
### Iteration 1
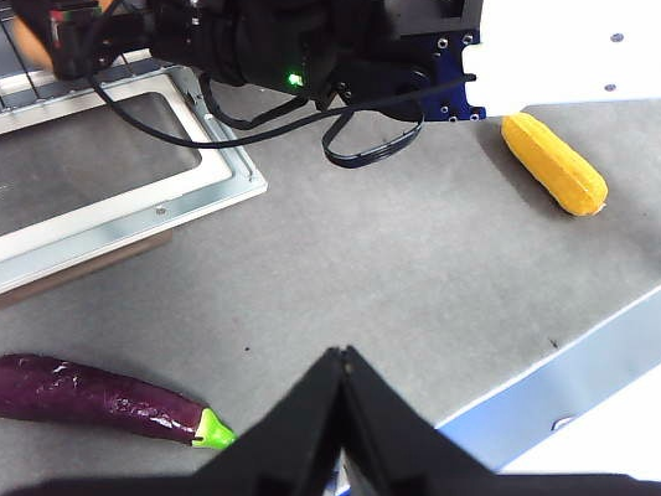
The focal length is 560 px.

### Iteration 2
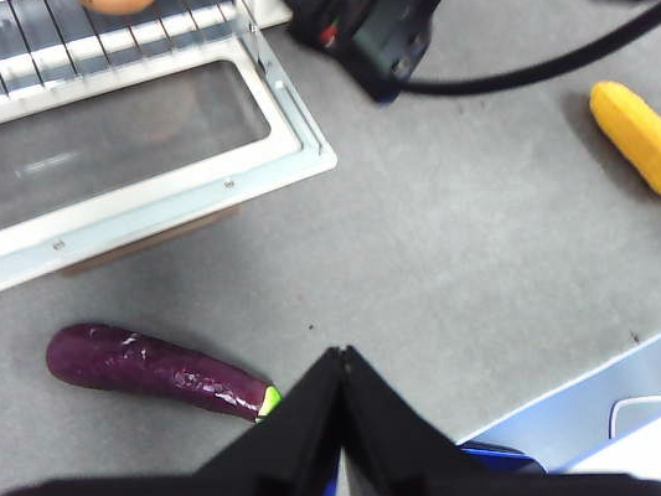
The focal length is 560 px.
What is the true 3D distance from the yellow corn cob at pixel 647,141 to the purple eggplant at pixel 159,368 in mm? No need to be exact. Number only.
453
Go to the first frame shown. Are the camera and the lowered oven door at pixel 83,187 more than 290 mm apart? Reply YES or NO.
YES
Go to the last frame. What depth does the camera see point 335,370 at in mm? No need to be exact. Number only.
115
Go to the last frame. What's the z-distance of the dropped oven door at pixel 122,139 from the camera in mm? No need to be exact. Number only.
473
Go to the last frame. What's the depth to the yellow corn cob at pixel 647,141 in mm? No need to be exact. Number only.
503
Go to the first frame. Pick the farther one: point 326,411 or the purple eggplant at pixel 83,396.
purple eggplant at pixel 83,396
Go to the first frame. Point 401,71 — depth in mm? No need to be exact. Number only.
315
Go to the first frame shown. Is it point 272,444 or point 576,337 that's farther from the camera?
point 576,337
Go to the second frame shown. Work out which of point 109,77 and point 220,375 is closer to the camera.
point 220,375
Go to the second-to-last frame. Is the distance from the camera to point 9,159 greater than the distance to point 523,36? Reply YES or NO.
YES
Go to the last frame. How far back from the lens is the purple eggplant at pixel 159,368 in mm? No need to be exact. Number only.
375
